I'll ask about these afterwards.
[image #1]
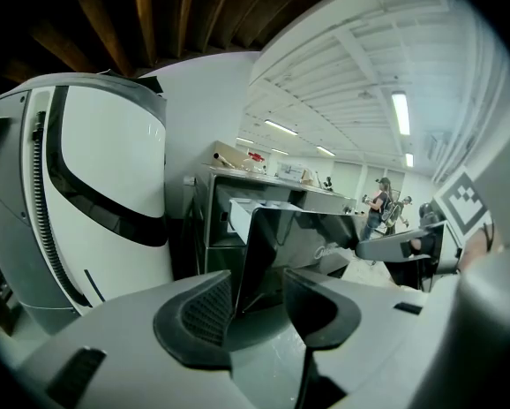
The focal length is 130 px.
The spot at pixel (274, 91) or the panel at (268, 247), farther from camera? Of the spot at pixel (274, 91) and the panel at (268, 247), the more remote from the camera is the spot at pixel (274, 91).
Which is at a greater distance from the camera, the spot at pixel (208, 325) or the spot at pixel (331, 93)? Of the spot at pixel (208, 325) and the spot at pixel (331, 93), the one farther from the camera is the spot at pixel (331, 93).
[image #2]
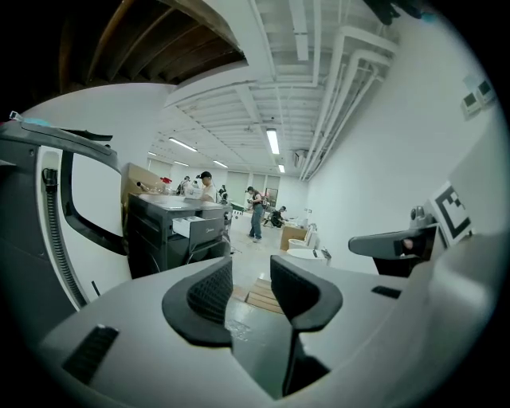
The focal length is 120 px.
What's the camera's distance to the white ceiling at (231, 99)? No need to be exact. From the look of it, the white ceiling at (231, 99) is 6 feet from the camera.
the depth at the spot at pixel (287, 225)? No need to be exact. The camera sees the spot at pixel (287, 225) at a depth of 10 feet.
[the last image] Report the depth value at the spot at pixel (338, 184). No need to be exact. The distance from the camera to the spot at pixel (338, 184) is 6 feet.
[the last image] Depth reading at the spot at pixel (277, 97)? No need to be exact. From the look of it, the spot at pixel (277, 97) is 4 feet from the camera.
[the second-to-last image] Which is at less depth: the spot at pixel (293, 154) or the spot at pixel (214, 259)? Comparing the spot at pixel (293, 154) with the spot at pixel (214, 259), the nearer to the camera is the spot at pixel (214, 259).
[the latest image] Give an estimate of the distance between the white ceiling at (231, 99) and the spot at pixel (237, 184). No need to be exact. Straight-line distance, the white ceiling at (231, 99) to the spot at pixel (237, 184): 11 feet.
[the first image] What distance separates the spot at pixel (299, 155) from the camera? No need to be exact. The distance between the lens and the spot at pixel (299, 155) is 18 feet.
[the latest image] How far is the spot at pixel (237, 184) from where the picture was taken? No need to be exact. The distance between the lens and the spot at pixel (237, 184) is 16 feet.
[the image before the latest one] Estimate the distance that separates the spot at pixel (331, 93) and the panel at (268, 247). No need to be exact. Measured point to point, the spot at pixel (331, 93) and the panel at (268, 247) are 9 feet apart.
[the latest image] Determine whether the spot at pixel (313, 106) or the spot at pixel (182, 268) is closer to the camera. Between the spot at pixel (313, 106) and the spot at pixel (182, 268), the one more in the foreground is the spot at pixel (182, 268).
